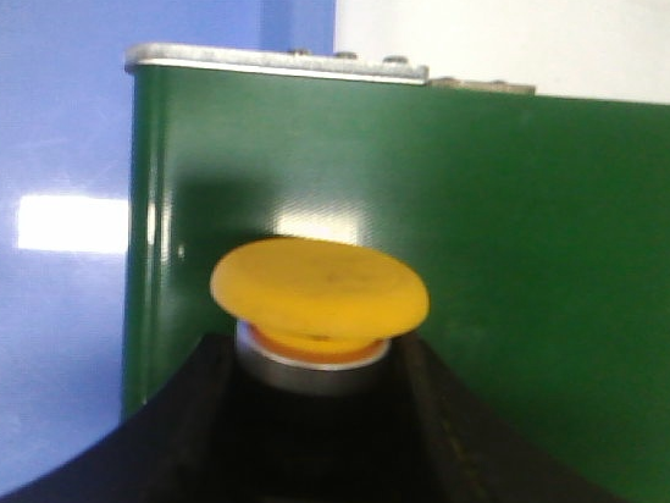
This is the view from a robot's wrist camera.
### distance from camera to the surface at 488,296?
Somewhere near 16.8 cm.

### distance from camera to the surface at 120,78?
Somewhere near 21.2 cm.

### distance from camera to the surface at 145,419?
Somewhere near 8.7 cm.

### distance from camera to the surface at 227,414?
Somewhere near 10.7 cm.

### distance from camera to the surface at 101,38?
Somewhere near 21.1 cm.

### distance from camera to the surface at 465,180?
Somewhere near 16.6 cm.

